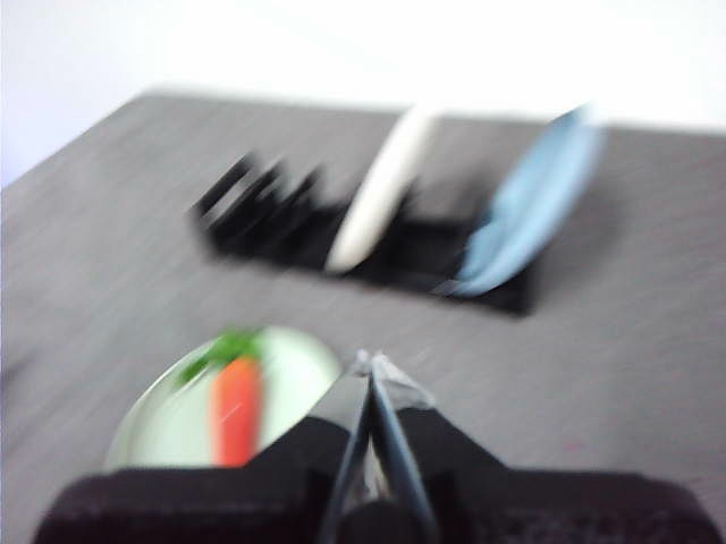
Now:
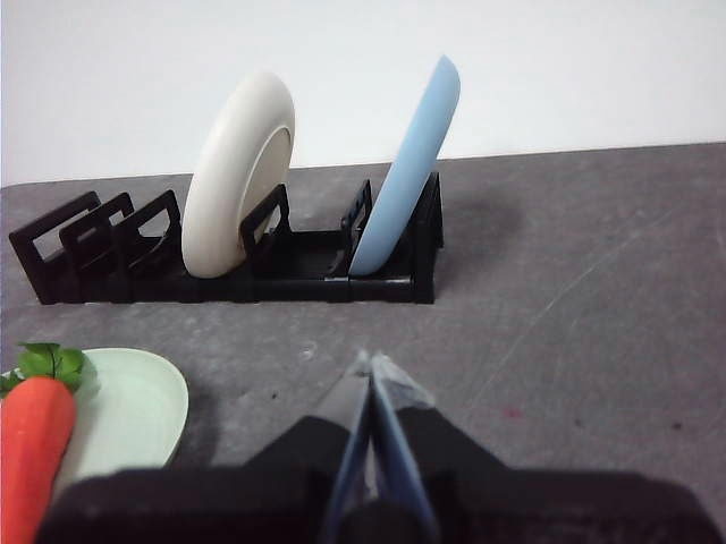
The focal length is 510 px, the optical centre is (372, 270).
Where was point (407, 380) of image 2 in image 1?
[501, 399]
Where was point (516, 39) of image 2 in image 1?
[657, 17]
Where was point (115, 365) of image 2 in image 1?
[281, 345]
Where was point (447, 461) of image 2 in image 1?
on the gripper
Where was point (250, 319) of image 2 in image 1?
[375, 308]
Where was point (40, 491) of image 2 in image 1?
[251, 452]
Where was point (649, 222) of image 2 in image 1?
out of view
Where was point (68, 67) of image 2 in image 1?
out of view
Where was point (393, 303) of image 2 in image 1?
[493, 312]
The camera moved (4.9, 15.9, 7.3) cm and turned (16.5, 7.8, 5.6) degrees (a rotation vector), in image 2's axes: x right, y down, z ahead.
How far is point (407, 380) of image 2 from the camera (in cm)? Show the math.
Match in image 1: (501, 399)
Lens distortion: small
Without the rotation = (501, 399) rotated by (-16.5, -7.8, -5.6) degrees = (460, 554)
Parallax in y = 554 - 380 = 174 px
Pixels from centre = 554 - 270 = 284 px
Depth = (focal length * move down - pixels from centre * move ahead) / parallax = (510 * 15.9 - 284 * 7.3) / 174 = (8109 - 2073.2) / 174 = 6035.8 / 174 = 34.7 cm
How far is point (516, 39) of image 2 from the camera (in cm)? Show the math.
Match in image 1: (657, 17)
Lens distortion: small
Without the rotation = (657, 17) rotated by (-16.5, -7.8, -5.6) degrees = (535, 171)
Parallax in y = 171 - 39 = 132 px
Pixels from centre = 171 - 270 = -99 px
Depth = (focal length * move down - pixels from centre * move ahead) / parallax = (510 * 15.9 - (-99) * 7.3) / 132 = (8109 - (-722.7)) / 132 = 8831.7 / 132 = 66.9 cm
